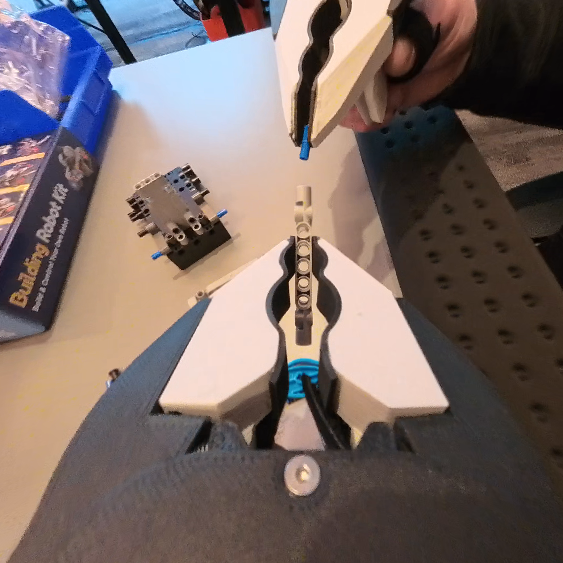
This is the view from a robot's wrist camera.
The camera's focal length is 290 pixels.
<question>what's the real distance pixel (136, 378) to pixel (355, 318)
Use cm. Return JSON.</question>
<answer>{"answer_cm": 5.9}</answer>
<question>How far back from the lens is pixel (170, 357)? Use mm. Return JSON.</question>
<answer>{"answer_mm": 78}</answer>
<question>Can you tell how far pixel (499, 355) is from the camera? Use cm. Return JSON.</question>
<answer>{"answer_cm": 16.9}</answer>
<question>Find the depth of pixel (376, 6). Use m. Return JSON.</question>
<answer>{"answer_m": 0.126}</answer>
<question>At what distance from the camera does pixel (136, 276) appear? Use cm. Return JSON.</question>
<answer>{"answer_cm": 29.5}</answer>
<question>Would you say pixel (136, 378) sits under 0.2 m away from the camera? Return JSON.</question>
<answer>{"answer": true}</answer>
